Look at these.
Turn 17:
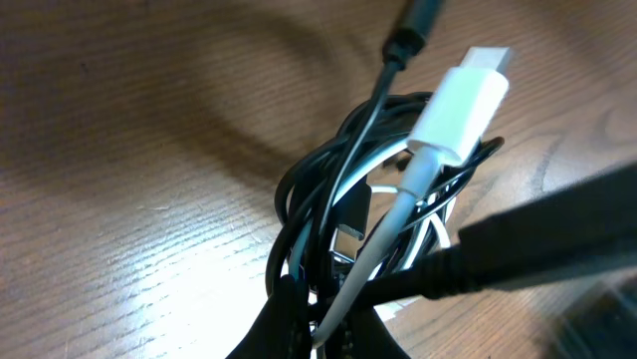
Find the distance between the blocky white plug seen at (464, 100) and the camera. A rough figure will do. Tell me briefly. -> 8 centimeters.
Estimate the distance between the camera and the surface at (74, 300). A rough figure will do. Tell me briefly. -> Estimated at 14 centimeters.
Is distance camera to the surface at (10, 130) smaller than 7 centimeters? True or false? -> False.
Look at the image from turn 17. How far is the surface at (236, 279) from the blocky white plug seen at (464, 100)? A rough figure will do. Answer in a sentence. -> It's about 15 centimeters.
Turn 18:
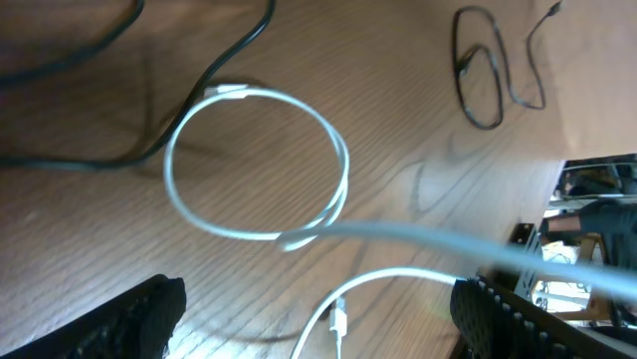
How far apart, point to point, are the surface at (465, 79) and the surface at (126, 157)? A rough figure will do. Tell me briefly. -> Estimated: 39 centimeters.
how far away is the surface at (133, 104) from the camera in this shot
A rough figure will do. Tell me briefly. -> Somewhere near 16 centimeters.
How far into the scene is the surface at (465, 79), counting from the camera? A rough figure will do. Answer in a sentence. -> The depth is 41 centimeters.
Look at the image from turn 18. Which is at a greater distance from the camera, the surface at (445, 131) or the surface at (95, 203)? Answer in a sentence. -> The surface at (445, 131) is more distant.
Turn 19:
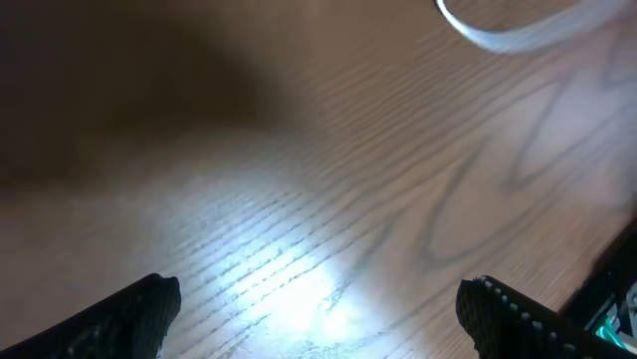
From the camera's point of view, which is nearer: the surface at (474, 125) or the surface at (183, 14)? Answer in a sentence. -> The closer one is the surface at (183, 14).
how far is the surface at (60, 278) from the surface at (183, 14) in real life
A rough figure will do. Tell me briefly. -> 12 centimeters or so.
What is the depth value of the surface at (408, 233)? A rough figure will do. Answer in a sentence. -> It's about 21 centimeters away.
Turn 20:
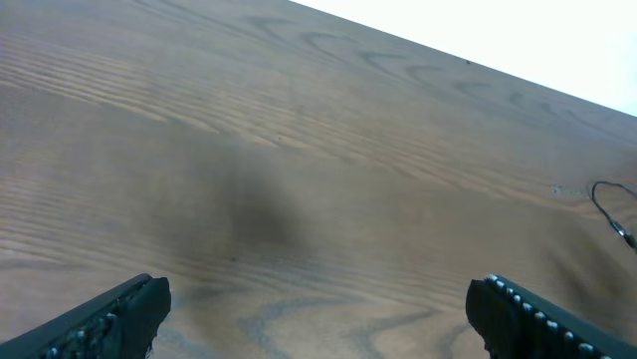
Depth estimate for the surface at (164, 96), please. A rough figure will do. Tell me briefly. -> Looks like 41 centimeters.
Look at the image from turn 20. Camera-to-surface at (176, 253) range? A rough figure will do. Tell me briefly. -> 32 centimeters or so.
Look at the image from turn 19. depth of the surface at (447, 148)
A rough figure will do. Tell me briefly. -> Around 22 centimeters.
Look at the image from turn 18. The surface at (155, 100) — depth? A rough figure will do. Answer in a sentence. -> I'd say 17 centimeters.
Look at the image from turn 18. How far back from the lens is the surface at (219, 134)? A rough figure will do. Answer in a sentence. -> I'd say 19 centimeters.
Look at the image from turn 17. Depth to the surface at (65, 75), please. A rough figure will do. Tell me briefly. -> Estimated at 13 centimeters.
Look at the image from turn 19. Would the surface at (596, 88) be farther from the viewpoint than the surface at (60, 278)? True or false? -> True.
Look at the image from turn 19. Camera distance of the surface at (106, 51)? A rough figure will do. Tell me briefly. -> About 13 centimeters.
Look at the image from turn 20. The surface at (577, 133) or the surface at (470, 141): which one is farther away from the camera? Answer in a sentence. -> That would be the surface at (577, 133).
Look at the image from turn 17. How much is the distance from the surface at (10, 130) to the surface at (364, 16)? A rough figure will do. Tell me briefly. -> Roughly 18 centimeters.
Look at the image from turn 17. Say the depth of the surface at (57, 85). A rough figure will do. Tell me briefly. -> Roughly 13 centimeters from the viewpoint.
